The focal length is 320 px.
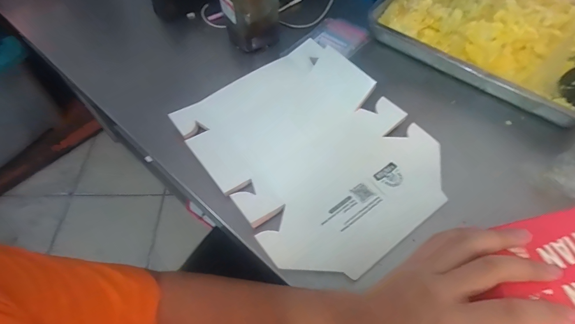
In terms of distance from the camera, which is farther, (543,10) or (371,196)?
(543,10)

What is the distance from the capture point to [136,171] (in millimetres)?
1351

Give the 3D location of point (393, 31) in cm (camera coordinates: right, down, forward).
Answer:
(19.0, -23.3, 57.9)

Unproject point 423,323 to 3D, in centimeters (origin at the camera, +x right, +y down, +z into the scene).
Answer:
(10.9, 12.9, 25.9)

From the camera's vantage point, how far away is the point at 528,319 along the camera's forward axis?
9.27 inches

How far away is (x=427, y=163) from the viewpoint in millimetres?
444

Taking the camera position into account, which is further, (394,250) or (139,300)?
(394,250)

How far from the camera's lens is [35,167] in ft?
4.463

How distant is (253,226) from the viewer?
39.7cm

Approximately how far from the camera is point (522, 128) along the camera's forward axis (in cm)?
47.9

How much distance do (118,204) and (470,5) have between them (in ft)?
4.343

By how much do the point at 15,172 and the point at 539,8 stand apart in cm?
174.2

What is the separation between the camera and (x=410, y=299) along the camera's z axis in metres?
0.273

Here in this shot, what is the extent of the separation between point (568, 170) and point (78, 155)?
1.597m

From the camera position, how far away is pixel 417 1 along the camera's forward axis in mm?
570

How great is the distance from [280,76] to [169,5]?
1.215 ft

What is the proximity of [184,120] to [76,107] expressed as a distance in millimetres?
1161

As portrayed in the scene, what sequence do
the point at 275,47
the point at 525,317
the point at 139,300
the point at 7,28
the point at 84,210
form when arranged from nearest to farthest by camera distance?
the point at 525,317, the point at 139,300, the point at 275,47, the point at 7,28, the point at 84,210

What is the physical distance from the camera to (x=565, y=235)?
283mm

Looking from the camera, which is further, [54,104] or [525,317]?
[54,104]

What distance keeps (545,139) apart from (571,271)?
10.66 inches

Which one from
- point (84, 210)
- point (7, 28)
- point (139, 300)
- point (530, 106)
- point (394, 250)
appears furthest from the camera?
point (84, 210)

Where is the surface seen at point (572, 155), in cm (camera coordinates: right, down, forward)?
(38.6, -0.9, 43.8)
